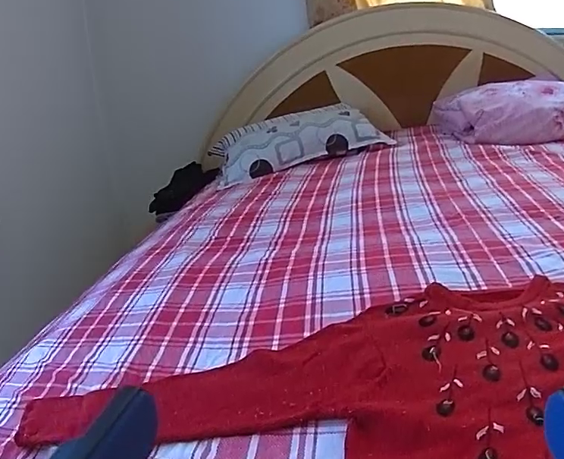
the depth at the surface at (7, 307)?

142.0 cm

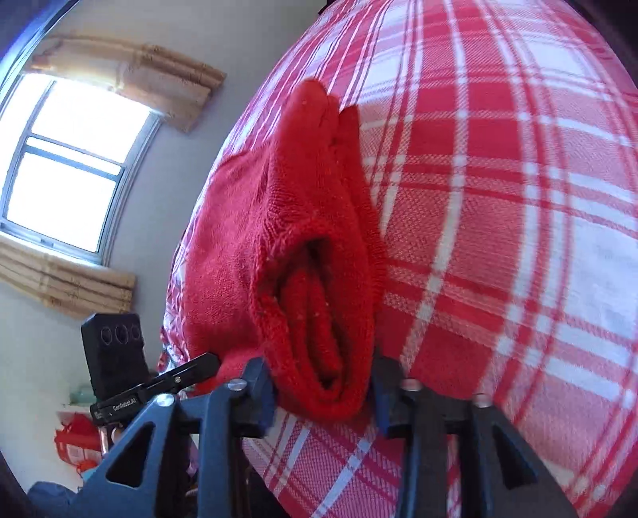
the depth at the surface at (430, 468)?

4.1 cm

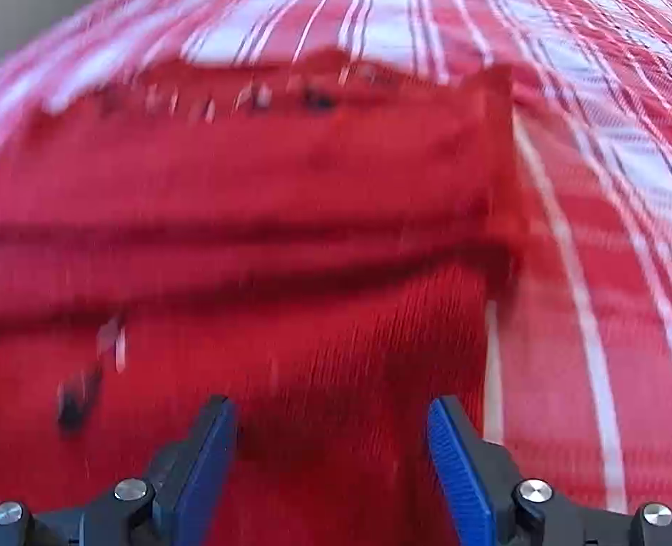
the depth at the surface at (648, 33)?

39.4 cm

